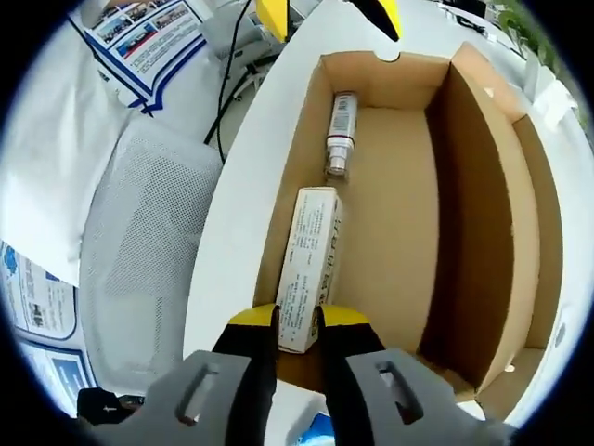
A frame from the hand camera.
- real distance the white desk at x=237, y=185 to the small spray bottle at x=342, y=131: 15 cm
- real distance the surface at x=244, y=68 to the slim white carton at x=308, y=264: 229 cm
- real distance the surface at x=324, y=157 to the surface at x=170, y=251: 25 cm
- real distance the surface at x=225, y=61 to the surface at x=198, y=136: 80 cm
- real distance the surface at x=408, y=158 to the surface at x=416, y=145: 2 cm
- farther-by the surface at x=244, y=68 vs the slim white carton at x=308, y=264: 146 cm
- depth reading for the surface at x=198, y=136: 148 cm
